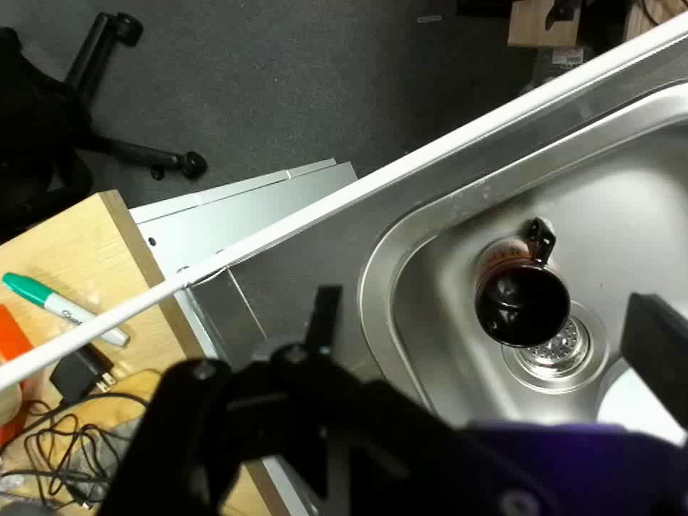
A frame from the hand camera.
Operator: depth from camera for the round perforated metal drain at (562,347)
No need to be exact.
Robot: I'd estimate 58 cm.
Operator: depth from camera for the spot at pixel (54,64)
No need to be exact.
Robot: I'd estimate 159 cm.
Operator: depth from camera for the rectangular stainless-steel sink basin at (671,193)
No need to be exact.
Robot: I'd estimate 52 cm.
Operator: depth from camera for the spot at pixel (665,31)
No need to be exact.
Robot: I'd estimate 36 cm.
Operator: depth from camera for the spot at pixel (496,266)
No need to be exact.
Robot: I'd estimate 51 cm.
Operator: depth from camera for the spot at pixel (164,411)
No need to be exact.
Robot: I'd estimate 10 cm.
